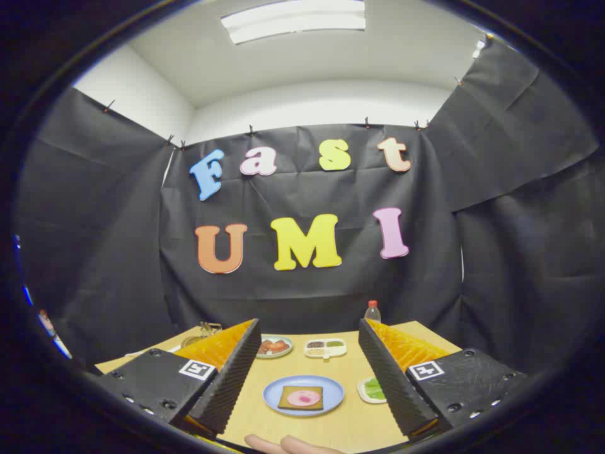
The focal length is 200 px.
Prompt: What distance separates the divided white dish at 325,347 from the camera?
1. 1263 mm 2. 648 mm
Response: 2. 648 mm

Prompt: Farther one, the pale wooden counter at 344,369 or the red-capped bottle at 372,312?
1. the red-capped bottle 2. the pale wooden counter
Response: 1. the red-capped bottle

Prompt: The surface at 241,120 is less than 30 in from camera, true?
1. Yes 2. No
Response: 2. No

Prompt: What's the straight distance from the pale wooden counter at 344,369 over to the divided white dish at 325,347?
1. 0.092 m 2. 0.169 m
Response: 2. 0.169 m

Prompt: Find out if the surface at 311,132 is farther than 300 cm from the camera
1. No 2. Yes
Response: 1. No

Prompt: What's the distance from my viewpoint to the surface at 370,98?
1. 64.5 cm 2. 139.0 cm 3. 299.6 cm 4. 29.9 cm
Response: 2. 139.0 cm

